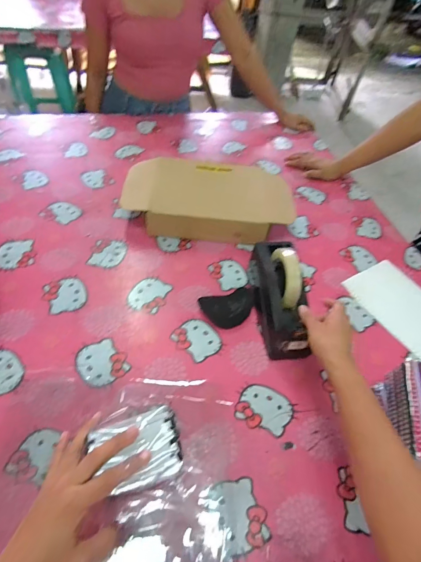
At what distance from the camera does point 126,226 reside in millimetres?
723

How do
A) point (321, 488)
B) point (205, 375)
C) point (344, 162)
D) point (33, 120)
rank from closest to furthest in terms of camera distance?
point (321, 488), point (205, 375), point (344, 162), point (33, 120)

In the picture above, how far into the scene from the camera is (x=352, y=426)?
1.198ft

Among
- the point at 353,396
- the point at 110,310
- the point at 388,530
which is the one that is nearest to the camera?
the point at 388,530

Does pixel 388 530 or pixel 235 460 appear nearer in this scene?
pixel 388 530

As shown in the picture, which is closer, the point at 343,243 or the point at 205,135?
the point at 343,243

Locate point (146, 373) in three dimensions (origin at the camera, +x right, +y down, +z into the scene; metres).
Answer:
(-0.105, 0.151, 0.520)

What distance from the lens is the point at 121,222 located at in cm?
72.9

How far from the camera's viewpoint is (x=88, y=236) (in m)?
0.690

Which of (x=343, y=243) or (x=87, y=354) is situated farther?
(x=343, y=243)

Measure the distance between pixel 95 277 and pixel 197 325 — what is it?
0.746 ft

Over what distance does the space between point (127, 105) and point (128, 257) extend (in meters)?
0.681

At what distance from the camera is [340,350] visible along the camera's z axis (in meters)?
0.417

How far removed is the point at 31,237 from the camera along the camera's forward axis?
684mm

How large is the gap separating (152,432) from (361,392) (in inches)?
9.73

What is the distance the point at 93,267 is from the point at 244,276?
30.8 centimetres

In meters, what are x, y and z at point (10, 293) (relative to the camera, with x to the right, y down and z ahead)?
(-0.369, 0.023, 0.586)

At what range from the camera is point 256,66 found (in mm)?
1094

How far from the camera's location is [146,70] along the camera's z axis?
1.025 m

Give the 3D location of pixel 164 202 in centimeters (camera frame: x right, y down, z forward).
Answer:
(-9.8, -16.8, 68.0)

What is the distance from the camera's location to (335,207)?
0.852m

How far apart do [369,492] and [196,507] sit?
0.710ft

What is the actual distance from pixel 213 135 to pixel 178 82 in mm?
225
